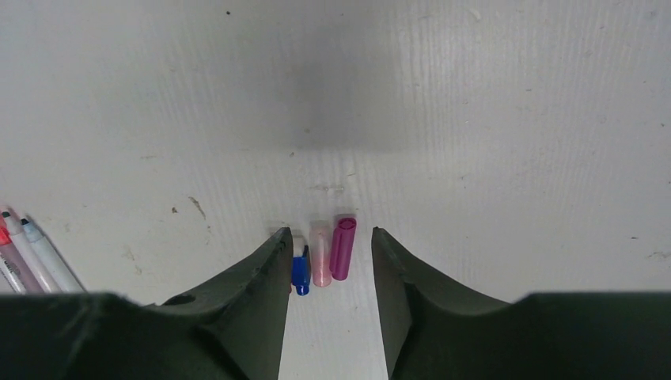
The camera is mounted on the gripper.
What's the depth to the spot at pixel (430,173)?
The spot at pixel (430,173) sits about 0.197 m away.
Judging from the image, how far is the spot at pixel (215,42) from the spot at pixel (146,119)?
I'd say 0.061 m.
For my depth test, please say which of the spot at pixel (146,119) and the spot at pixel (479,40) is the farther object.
The spot at pixel (146,119), I'd say.
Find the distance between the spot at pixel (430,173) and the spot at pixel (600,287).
Straight line: 0.147 m.
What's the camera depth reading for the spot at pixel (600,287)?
Somewhere near 0.227 m.
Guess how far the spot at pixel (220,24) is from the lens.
It's roughly 0.168 m from the lens.
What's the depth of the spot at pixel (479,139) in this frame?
0.187 m from the camera.
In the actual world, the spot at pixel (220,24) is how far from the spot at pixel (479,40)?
I'd say 0.127 m.
